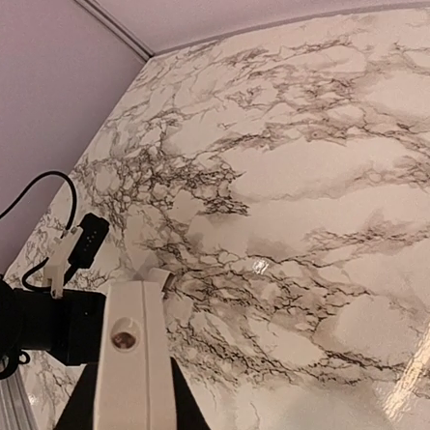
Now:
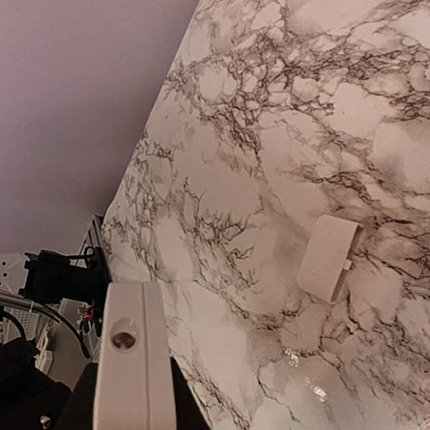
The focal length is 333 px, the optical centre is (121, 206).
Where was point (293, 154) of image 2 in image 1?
[143, 232]
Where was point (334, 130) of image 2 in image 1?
[170, 219]
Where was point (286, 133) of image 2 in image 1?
[142, 219]
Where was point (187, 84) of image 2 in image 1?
[88, 177]
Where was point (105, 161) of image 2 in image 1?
[13, 228]
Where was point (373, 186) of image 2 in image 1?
[184, 251]
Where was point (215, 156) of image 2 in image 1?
hidden
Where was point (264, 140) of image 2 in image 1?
[128, 223]
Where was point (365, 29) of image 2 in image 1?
[204, 156]
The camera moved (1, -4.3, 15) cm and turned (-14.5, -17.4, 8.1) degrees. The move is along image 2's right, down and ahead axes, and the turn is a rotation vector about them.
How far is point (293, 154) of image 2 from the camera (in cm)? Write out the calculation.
In image 1: (143, 232)
Lens distortion: too large to triangulate
Depth by eye ≈ 25.8 cm
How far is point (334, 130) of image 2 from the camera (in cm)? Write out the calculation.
In image 1: (170, 219)
Lens distortion: too large to triangulate
Depth by eye ≈ 21.8 cm
